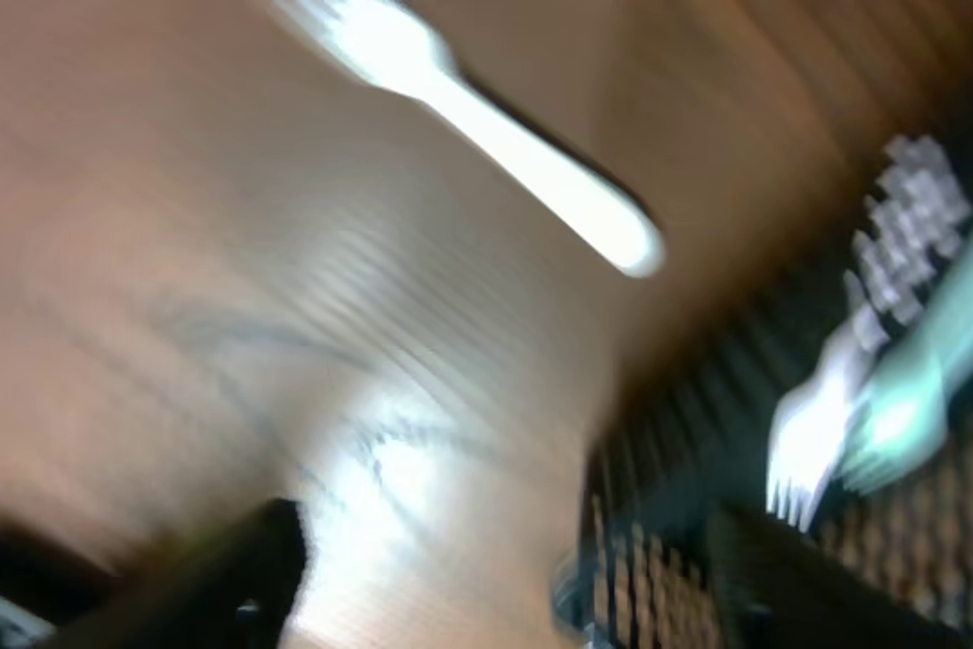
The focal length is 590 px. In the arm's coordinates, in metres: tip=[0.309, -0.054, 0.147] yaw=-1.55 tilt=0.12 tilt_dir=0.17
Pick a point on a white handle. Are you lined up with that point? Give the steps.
White handle: at (595, 208)
Going straight down, the gripper lands at: (506, 281)
Error right in the image ~ 0.035 m
Error up in the image ~ 0.031 m
Image right, in the arm's axes = (cos(yaw), sin(yaw)) = (cos(-1.55), sin(-1.55)) = (0.021, -1.000)
Image up, in the arm's axes = (-sin(yaw), cos(yaw)) = (1.000, 0.021)
Move = error right * image right + error up * image up = 0.035 * (0.021, -1.000) + 0.031 * (1.000, 0.021) = (0.032, -0.034) m
New position = tip + move = (0.309, -0.054) + (0.032, -0.034) = (0.341, -0.088) m
Length of the move = sqrt(0.032**2 + (-0.034)**2) = 0.047 m
Lined up (within 0.02 m)? 0.047 >= 0.02, so no
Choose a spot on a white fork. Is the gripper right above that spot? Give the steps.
White fork: at (386, 47)
Going straight down, the gripper lands at: (506, 281)
Error right in the image ~ -0.046 m
Error up in the image ~ 0.089 m
Image right, in the arm's axes = (cos(yaw), sin(yaw)) = (cos(-1.55), sin(-1.55)) = (0.021, -1.000)
Image up, in the arm's axes = (-sin(yaw), cos(yaw)) = (1.000, 0.021)
Move = error right * image right + error up * image up = -0.046 * (0.021, -1.000) + 0.089 * (1.000, 0.021) = (0.088, 0.048) m
New position = tip + move = (0.309, -0.054) + (0.088, 0.048) = (0.397, -0.006) m
Length of the move = sqrt(0.088**2 + 0.048**2) = 0.100 m
Lined up (within 0.02 m)? 0.100 >= 0.02, so no
